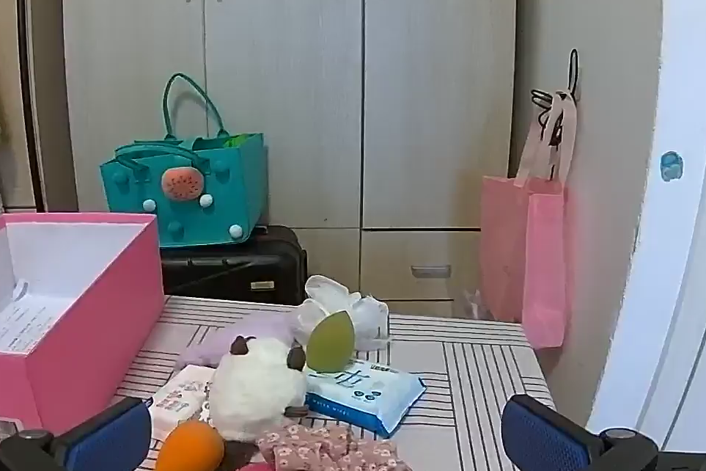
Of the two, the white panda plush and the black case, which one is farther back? The black case.
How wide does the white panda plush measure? About 7.1 cm.
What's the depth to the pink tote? About 86.2 cm.
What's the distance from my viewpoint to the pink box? About 54.4 cm.
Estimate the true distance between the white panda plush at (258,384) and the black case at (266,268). About 73.4 cm.
